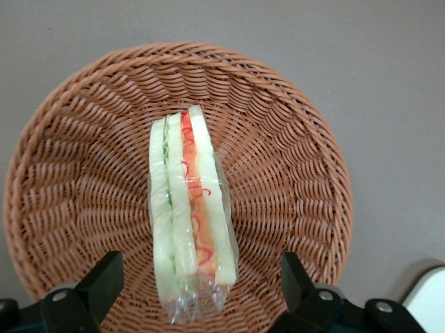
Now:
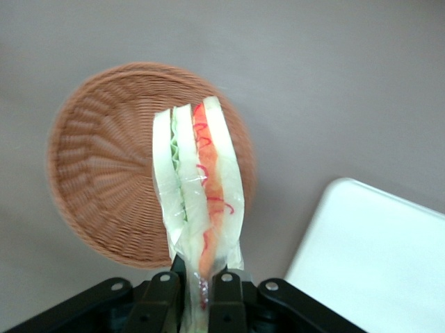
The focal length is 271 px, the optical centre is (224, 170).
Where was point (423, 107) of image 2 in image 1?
out of view
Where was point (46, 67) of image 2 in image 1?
[38, 23]
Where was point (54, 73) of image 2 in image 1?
[51, 36]
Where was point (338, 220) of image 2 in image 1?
[426, 323]
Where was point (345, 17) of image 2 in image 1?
out of view
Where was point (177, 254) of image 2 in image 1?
on the gripper
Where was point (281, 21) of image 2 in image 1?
[408, 31]
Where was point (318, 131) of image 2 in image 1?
[423, 195]
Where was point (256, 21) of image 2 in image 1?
[374, 25]
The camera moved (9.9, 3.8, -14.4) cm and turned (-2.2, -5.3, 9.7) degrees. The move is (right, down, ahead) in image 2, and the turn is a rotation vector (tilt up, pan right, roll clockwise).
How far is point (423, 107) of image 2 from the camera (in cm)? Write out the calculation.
Same point in image 1: out of view, so can't triangulate
Estimated depth ≈ 40.2 cm
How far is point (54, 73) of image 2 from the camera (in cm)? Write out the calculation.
Same point in image 1: (51, 36)
Lens distortion: small
With the camera's turn undone = (51, 36) rotated by (2.2, 5.3, -9.7) degrees = (62, 59)
Disparity in y = 59 - 73 = -14 px
Pixels from centre = 59 - 170 = -111 px
Depth = (focal length × move down - pixels from centre × move ahead) / disparity = (271 × 3.8 - (-111) × (-14.4)) / (-14) = (1029.8 - 1598.4) / (-14) = -568.6 / (-14) = 40.6 cm
